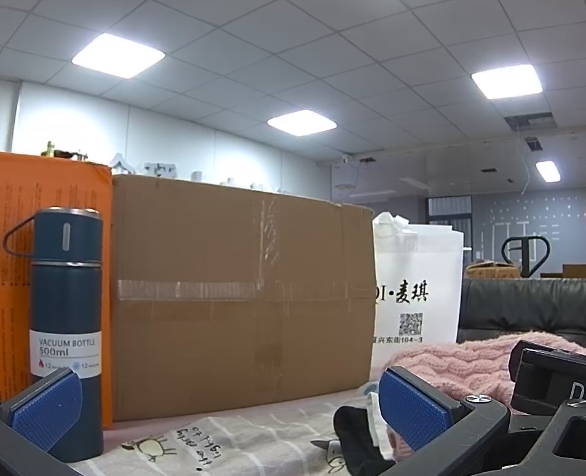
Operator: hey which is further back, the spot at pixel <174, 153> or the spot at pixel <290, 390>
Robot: the spot at pixel <174, 153>
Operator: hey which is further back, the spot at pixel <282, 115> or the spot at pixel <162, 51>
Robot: the spot at pixel <282, 115>
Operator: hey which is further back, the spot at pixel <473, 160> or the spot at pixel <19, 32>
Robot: the spot at pixel <473, 160>
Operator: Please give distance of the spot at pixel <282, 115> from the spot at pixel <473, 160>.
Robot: 8.3 feet
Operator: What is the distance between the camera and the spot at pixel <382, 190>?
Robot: 20.1 feet
